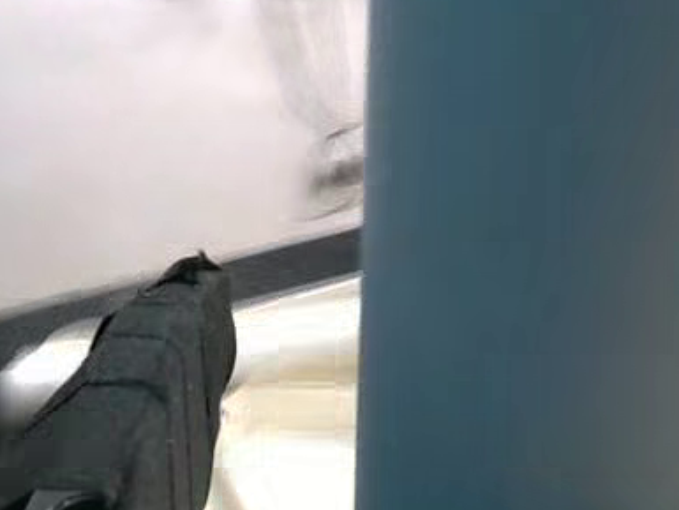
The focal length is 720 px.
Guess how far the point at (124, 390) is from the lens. 2.8 in
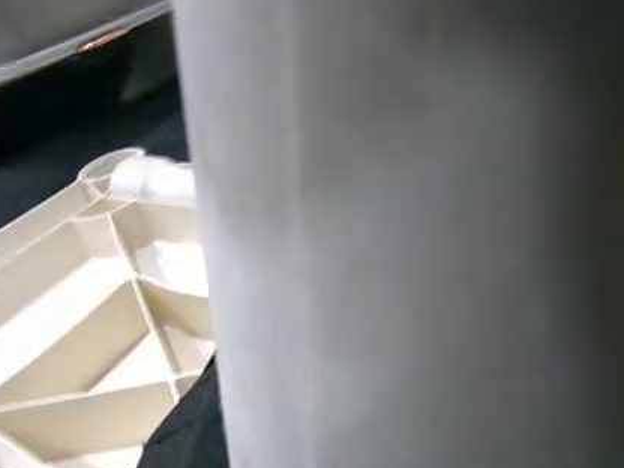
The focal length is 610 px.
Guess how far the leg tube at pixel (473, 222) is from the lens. 1.9 in
